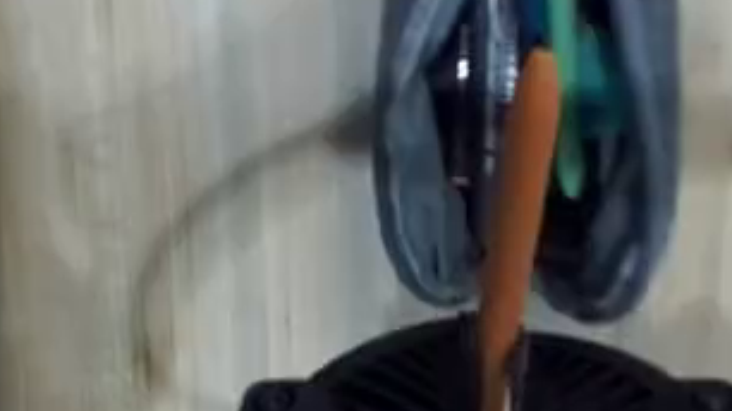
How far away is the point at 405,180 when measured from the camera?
0.920ft

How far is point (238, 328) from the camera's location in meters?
0.39

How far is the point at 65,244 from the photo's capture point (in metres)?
0.39

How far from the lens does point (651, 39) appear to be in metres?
0.26

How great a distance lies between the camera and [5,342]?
402mm

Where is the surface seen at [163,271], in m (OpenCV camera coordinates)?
(-0.084, 0.028, 0.385)

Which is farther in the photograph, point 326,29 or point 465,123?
point 326,29

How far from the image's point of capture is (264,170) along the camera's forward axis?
37.2 centimetres

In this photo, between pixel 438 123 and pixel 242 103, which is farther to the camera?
pixel 242 103

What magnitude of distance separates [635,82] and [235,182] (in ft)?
0.58

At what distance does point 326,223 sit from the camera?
0.37 meters

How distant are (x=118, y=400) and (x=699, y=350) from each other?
255 mm

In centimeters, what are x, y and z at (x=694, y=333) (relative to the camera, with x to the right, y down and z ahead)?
(13.9, 5.4, 35.5)

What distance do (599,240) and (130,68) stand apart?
20.1cm

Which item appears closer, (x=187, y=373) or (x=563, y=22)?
(x=563, y=22)

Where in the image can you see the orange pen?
(513, 211)

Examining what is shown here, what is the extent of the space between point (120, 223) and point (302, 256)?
0.08 m

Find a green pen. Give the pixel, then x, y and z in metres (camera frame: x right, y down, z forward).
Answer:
(568, 17), at (0.072, -0.067, 0.310)

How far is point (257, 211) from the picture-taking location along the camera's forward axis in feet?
1.23
